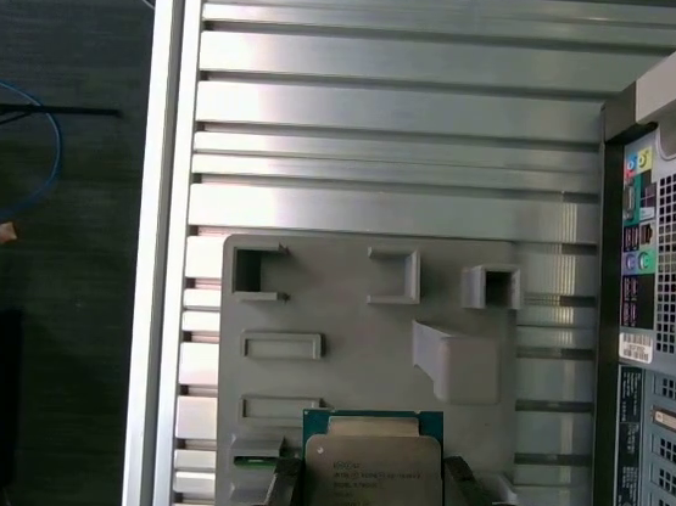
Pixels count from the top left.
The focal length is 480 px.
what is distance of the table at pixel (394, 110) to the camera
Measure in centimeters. Roughly 36.9 cm
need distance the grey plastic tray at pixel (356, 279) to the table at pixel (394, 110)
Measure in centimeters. Roughly 13.2 cm
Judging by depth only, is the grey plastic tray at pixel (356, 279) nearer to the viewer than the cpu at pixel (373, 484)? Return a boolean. False
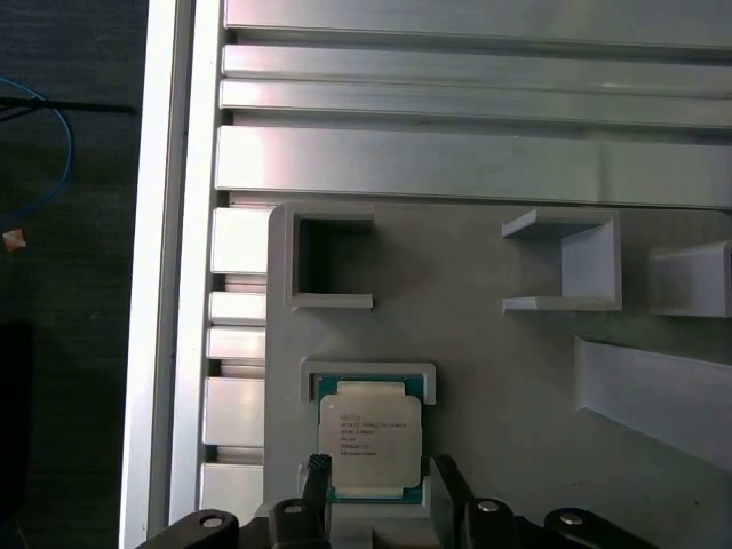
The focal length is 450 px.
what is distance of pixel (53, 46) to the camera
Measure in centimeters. Roughly 107.7 cm
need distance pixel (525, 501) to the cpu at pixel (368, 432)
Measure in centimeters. Roughly 8.1 cm
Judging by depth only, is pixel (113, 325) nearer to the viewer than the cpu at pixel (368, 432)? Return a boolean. False
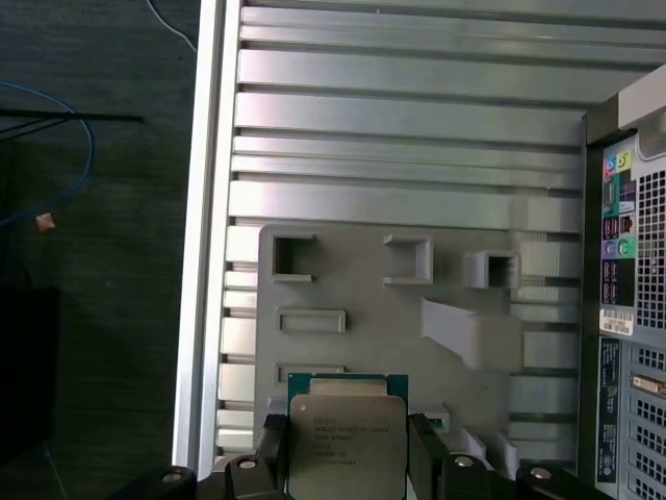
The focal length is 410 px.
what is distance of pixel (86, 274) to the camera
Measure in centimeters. Roughly 118.1 cm
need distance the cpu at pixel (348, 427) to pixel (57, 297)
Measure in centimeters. Roughly 130.4 cm
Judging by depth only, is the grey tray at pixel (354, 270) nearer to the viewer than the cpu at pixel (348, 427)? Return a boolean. False
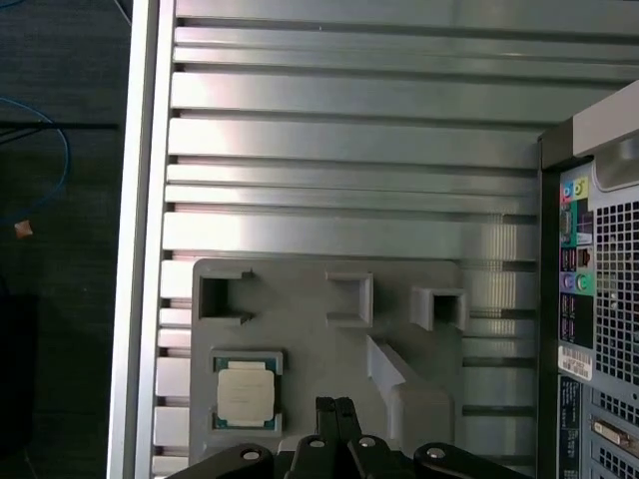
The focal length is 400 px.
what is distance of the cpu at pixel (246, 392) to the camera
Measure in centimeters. Roughly 29.8 cm
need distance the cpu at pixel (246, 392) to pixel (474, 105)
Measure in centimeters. Roughly 29.8 cm
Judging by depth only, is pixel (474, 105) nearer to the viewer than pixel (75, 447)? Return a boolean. True
